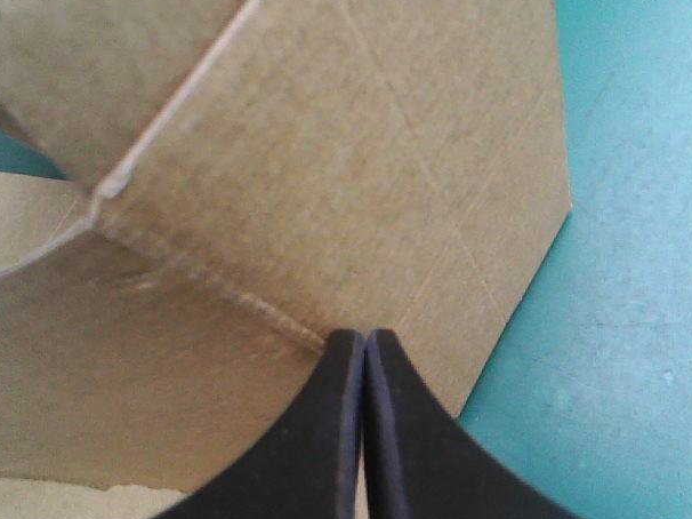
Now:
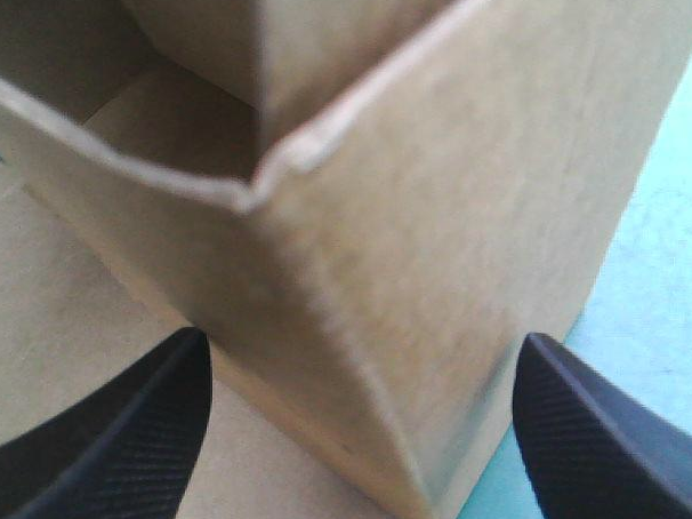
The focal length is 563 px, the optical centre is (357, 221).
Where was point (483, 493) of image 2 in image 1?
hidden
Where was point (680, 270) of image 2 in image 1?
[631, 222]
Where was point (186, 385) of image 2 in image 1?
on the gripper
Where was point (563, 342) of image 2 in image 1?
[507, 292]
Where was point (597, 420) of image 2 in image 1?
on the gripper
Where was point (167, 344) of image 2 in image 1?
on the gripper
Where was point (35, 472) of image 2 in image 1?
on the gripper
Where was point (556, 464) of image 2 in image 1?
on the gripper
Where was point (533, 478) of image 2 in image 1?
on the gripper
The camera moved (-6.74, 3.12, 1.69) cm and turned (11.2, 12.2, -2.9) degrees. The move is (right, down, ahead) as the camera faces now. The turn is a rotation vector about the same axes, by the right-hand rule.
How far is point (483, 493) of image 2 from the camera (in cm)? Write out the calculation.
In image 1: hidden, so can't triangulate
Depth ≈ 19.0 cm
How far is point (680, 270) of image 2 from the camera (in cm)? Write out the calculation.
In image 1: (631, 222)
Lens distortion: small
Corrected for the turn = (631, 222) rotated by (-11.2, -12.2, 2.9) degrees = (496, 340)
Disparity in x = 496 - 680 = -184 px
Pixels from centre = 496 - 357 = 139 px
Depth = (focal length · move right - pixels from centre · move ahead) / disparity = (563 · (-6.74) - 139 · 1.69) / (-184) = (-3794.62 - 234.91) / (-184) = -4029.53 / (-184) = 21.9 cm
